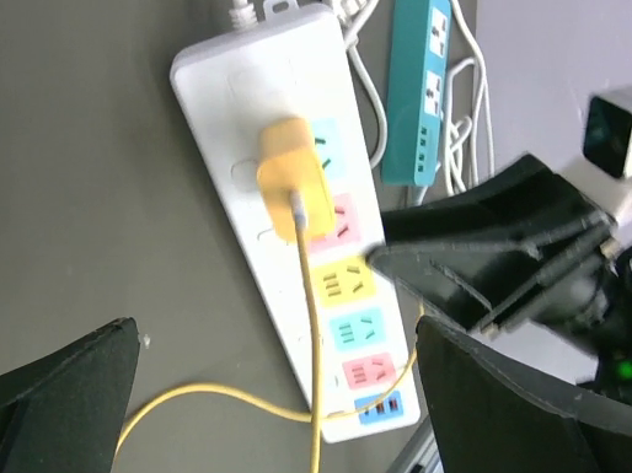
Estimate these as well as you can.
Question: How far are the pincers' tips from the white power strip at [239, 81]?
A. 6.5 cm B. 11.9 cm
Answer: B

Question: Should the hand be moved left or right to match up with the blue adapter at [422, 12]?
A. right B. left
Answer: A

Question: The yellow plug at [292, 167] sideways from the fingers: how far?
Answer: right by 0.6 cm

